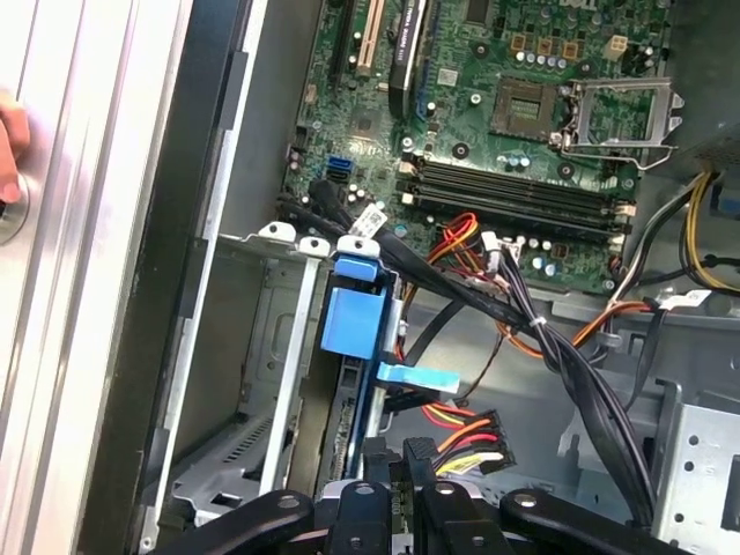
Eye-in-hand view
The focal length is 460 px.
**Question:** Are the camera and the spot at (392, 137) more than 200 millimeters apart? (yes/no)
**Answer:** yes

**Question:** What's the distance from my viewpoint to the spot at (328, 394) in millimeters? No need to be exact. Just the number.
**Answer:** 191

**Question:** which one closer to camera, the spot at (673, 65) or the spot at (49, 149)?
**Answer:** spot at (673, 65)

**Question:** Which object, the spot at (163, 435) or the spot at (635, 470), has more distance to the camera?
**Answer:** spot at (635, 470)

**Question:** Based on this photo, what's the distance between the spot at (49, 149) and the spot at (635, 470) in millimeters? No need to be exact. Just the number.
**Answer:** 452

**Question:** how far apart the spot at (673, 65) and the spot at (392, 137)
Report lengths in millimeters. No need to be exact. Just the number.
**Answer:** 198

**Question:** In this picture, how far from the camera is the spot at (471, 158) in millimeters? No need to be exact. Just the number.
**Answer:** 325

